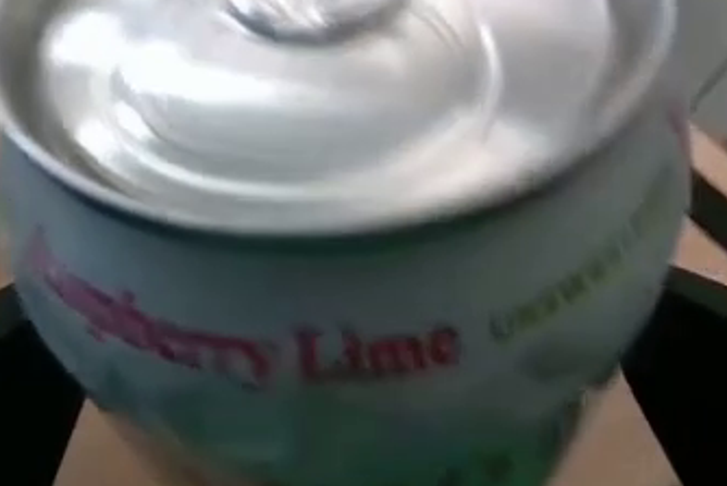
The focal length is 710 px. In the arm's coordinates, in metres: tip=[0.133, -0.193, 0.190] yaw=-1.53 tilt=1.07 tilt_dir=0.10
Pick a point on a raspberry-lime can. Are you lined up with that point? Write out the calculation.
Raspberry-lime can: at (340, 171)
Going straight down, the gripper lands at: (373, 292)
Error right in the picture ≈ -0.002 m
Error up in the picture ≈ -0.017 m (measured parallel to the ground, though from here the point appears above the landing spot)
Picture right, in the arm's axes = (cos(yaw), sin(yaw)) = (cos(-1.53), sin(-1.53)) = (0.041, -0.999)
Picture up, in the arm's axes = (-sin(yaw), cos(yaw)) = (0.999, 0.041)
Move = error right × picture right + error up × picture up = -0.002 × (0.041, -0.999) + (-0.017) × (0.999, 0.041) = (-0.017, 0.001) m
New position = tip + move = (0.133, -0.193) + (-0.017, 0.001) = (0.116, -0.192) m
Distance to move = √((-0.017)² + 0.001²) = 0.017 m
Lined up (within 0.02 m)? 0.017 < 0.02, so yes
